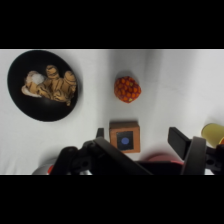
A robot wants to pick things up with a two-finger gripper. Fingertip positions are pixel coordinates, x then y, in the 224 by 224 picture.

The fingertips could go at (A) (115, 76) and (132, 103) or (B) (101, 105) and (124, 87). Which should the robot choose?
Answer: A

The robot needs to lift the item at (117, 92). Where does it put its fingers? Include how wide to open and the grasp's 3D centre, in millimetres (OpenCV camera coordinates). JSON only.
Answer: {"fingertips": [[117, 102], [135, 75]], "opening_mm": 87, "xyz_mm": [39, -68, 338]}

